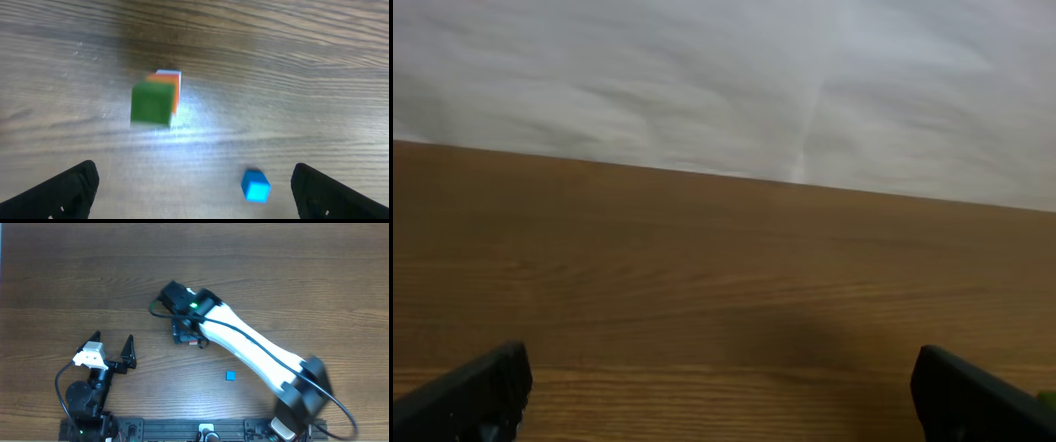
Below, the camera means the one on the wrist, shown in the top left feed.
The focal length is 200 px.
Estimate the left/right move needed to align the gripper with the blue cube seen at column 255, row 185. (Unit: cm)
right by 6.8cm
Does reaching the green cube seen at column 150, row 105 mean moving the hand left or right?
left
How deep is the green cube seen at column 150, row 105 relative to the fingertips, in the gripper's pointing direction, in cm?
3.9cm
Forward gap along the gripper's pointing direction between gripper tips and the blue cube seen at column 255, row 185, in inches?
3.5in
